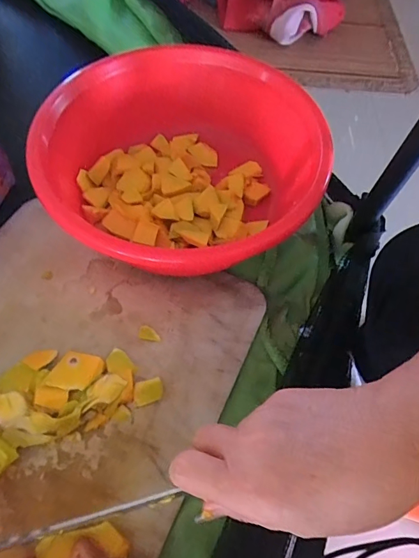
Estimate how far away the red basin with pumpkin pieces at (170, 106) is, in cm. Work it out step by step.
Edge pixels: (25, 156), (333, 156)
True span ≈ 35.5 cm
Span in the image = 333 - 25 = 308 px
Focal length ≈ 410 px
Depth = focal length × true span / span in the image = 410 × 35.5 / 308 = 47.3 cm
